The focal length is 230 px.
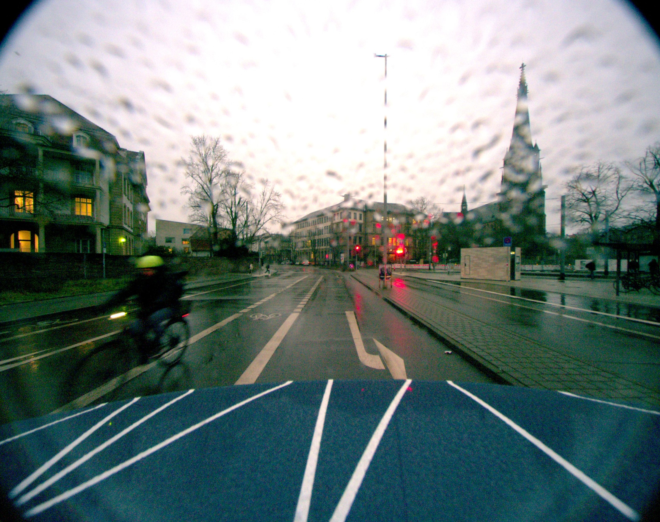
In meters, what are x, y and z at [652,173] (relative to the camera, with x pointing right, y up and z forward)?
(53.87, 15.10, 38.81)

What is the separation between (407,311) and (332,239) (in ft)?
217

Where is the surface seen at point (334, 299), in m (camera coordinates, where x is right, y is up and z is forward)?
(0.14, -1.61, 10.37)

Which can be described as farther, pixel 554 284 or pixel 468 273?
pixel 468 273

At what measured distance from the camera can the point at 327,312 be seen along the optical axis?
781cm

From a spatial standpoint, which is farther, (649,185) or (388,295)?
(649,185)

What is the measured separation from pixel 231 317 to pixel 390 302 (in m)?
5.52

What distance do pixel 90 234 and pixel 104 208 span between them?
3.64m

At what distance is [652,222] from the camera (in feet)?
134

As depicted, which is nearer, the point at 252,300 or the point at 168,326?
the point at 168,326

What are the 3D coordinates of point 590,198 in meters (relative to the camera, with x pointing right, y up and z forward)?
(48.41, 12.18, 43.24)

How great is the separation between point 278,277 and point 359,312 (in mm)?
19733

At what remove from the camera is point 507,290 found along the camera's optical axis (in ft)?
60.2

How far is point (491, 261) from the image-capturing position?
19.3m

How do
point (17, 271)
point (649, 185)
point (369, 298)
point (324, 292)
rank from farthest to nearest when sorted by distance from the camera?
point (649, 185)
point (17, 271)
point (324, 292)
point (369, 298)

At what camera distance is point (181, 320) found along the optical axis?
3.47m

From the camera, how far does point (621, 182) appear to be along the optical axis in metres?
44.3

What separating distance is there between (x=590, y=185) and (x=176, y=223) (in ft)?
355

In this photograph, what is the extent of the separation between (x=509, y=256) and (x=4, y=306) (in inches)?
1098

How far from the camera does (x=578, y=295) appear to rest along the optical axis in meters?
11.6

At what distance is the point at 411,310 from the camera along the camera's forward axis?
7.12 metres

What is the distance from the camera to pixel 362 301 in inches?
378

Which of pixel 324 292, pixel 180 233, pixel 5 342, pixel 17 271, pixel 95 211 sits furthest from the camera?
pixel 180 233
